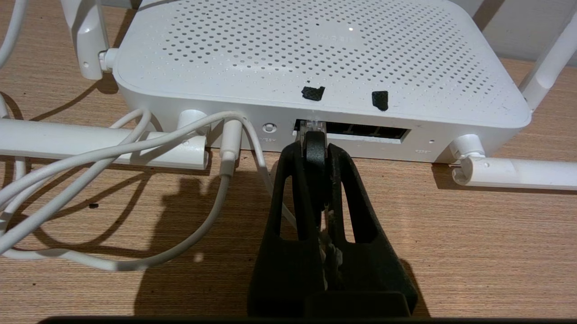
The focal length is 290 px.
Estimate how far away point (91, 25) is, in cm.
12.9
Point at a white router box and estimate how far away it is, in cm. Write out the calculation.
Pixel: (217, 55)
Edge pixels: (116, 81), (512, 81)
Span in pixels = 512 − 116 = 396 px
Actual span ≈ 19.9 cm
Depth = focal length × actual span ÷ span in pixels = 290 × 19.9 ÷ 396 = 14.6 cm
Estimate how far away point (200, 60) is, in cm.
13.1
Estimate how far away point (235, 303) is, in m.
0.113
